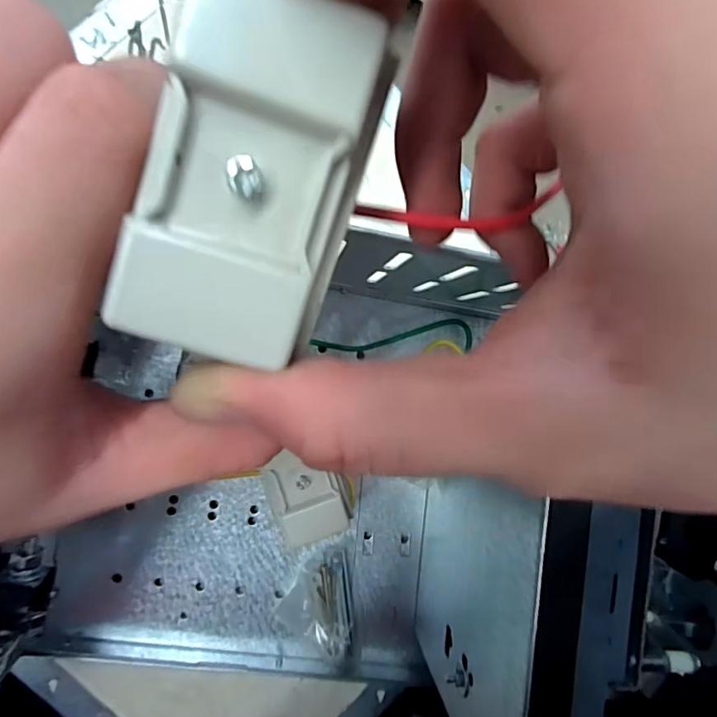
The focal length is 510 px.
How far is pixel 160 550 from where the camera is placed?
1.042 feet

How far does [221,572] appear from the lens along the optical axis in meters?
0.32

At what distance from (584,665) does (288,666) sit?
182 mm

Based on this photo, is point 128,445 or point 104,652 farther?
point 104,652

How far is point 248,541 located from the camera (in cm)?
32.5

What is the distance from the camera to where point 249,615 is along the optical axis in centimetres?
32.6

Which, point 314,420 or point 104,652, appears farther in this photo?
point 104,652

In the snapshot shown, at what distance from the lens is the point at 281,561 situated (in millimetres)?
328

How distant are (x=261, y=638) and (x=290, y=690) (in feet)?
0.15

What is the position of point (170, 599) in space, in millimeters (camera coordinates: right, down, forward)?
(-118, 151, 320)

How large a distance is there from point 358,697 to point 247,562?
123 millimetres

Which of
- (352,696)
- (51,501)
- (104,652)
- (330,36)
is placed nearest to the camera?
(330,36)

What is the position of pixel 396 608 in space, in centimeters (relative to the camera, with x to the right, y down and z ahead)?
(2.5, 16.5, 33.7)

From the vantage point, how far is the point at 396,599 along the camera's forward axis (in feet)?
1.11

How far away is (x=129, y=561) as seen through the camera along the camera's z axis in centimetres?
31.6

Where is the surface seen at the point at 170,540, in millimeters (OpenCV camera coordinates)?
(-117, 114, 318)

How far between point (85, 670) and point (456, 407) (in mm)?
356

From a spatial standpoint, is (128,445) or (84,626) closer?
(128,445)

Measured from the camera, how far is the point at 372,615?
0.34 meters

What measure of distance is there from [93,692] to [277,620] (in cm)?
12.3

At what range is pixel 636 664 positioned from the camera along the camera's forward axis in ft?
0.78

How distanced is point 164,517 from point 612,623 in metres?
0.25

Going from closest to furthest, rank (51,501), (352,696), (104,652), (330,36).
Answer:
(330,36) → (51,501) → (104,652) → (352,696)
